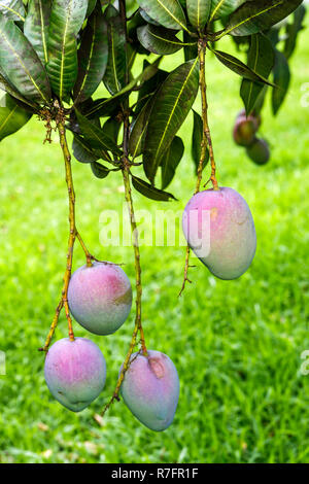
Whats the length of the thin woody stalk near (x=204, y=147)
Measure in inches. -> 11.7 inches
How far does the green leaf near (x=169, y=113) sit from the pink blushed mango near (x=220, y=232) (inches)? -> 6.4 inches
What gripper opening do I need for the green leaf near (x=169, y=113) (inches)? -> 1.6 inches
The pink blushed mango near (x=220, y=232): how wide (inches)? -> 3.2 inches
